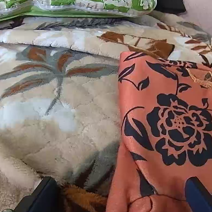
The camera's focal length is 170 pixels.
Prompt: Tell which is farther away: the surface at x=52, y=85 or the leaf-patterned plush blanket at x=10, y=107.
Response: surface at x=52, y=85

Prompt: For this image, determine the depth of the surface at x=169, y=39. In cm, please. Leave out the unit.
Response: 30.7

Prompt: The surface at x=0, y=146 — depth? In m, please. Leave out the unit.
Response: 0.117

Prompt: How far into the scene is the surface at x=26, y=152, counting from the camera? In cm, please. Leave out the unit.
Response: 12.3

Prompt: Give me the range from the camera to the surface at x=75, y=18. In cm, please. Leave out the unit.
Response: 31.1

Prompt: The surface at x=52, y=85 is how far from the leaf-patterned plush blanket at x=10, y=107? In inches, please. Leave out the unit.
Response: 2.1

